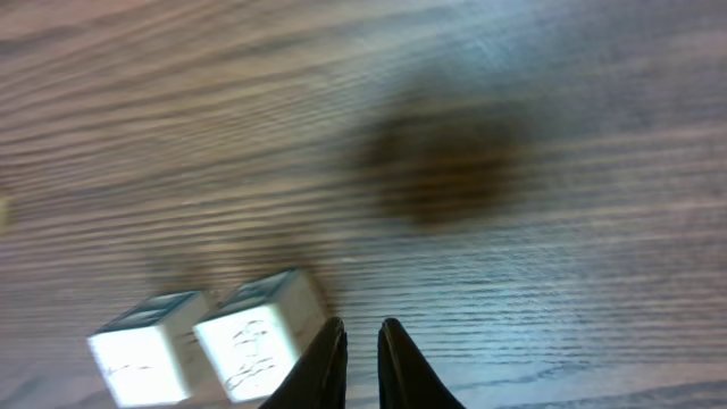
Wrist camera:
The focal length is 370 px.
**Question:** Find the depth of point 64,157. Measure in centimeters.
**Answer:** roughly 15.2 cm

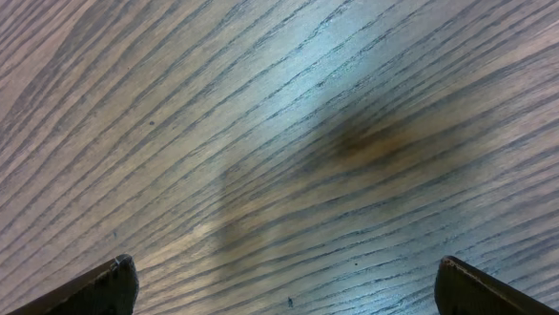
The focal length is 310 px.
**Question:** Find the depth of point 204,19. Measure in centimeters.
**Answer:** roughly 13.9 cm

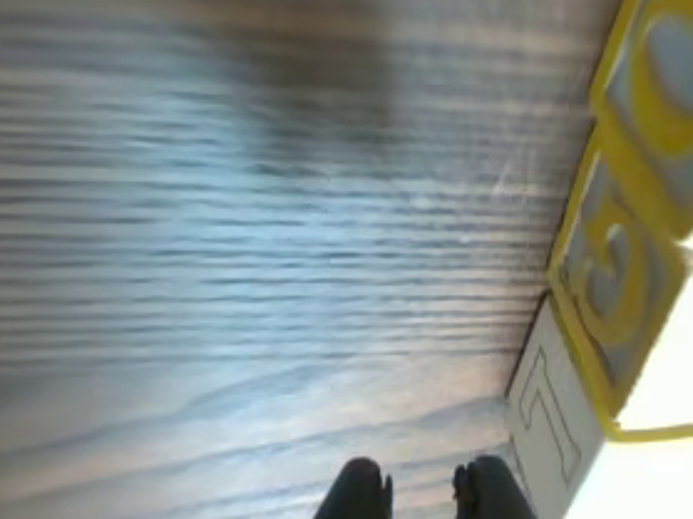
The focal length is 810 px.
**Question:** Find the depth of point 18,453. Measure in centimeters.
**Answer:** roughly 14.1 cm

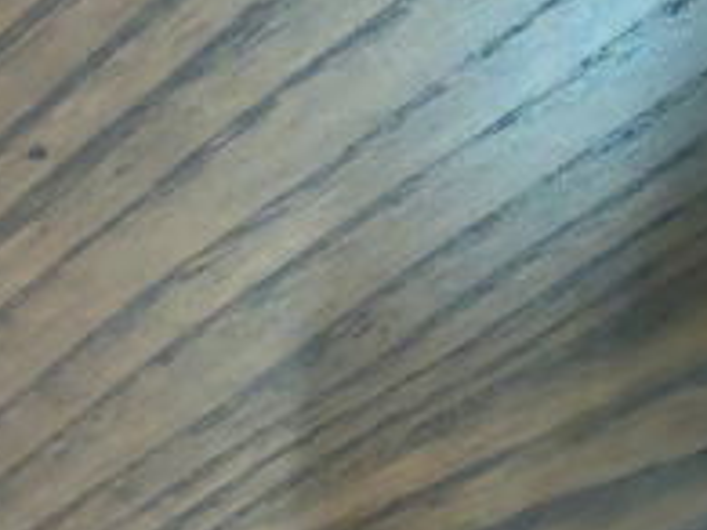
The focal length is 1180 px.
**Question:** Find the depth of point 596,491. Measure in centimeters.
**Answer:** roughly 14.0 cm

